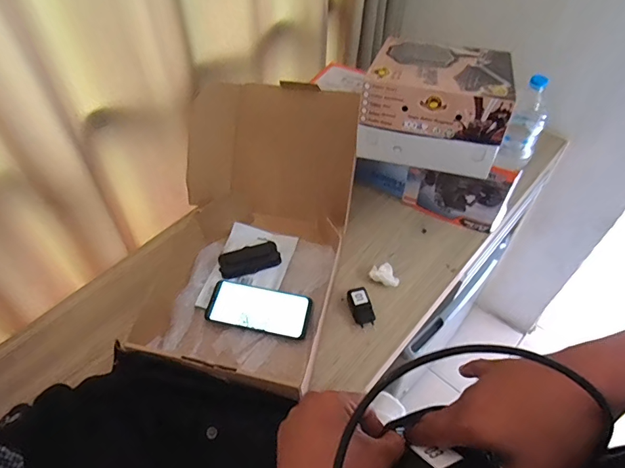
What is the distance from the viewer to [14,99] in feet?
1.769

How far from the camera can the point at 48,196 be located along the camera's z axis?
66.2 centimetres

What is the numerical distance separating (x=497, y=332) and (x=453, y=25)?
3.256 ft

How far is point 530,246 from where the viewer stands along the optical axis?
3.853ft

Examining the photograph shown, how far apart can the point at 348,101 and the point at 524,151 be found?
1.289 ft

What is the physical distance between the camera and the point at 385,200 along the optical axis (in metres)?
0.841

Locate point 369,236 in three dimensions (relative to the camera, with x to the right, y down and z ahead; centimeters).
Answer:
(10.8, 0.4, 79.4)

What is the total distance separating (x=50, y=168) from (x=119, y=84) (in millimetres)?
172

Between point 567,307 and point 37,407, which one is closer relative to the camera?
point 37,407

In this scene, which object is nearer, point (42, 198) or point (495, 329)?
point (42, 198)

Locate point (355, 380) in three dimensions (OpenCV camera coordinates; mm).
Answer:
(68, 231, 658)

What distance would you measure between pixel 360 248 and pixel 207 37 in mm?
477

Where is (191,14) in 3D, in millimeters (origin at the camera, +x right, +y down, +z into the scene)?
(-207, -377, 715)

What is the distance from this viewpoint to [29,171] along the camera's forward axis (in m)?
0.627

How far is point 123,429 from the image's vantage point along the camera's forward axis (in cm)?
54.2

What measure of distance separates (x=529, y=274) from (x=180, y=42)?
43.59 inches

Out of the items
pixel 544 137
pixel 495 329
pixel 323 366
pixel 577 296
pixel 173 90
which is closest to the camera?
pixel 323 366

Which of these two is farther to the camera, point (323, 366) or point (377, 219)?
point (377, 219)

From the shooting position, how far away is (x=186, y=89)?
781 millimetres

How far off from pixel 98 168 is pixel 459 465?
71.6 centimetres

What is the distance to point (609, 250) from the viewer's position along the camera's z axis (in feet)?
5.858

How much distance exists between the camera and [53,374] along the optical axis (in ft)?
2.120

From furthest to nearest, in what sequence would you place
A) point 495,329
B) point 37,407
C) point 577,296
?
1. point 577,296
2. point 495,329
3. point 37,407
